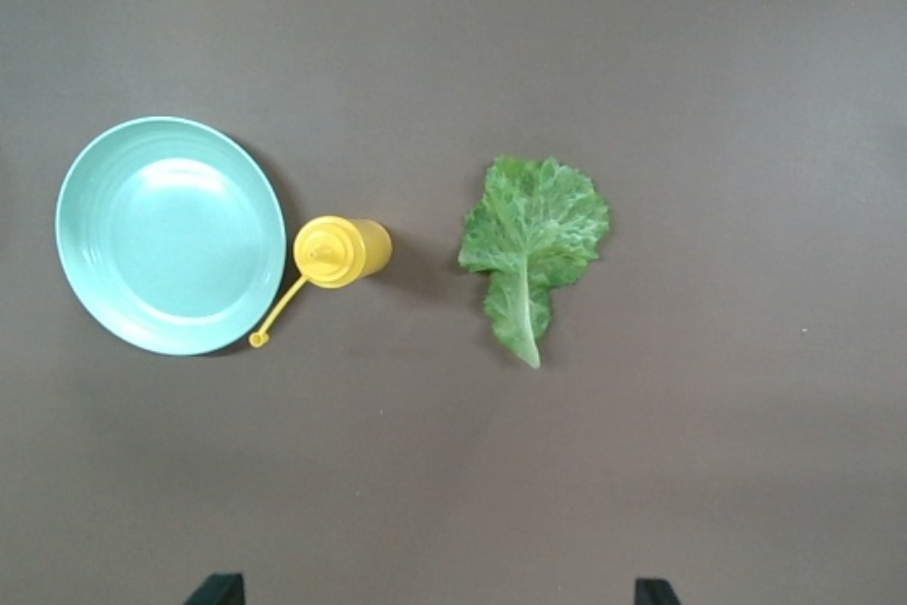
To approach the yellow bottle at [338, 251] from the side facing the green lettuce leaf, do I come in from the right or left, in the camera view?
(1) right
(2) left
(1)
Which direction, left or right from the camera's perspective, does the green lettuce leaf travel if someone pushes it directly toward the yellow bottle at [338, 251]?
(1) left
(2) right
(1)
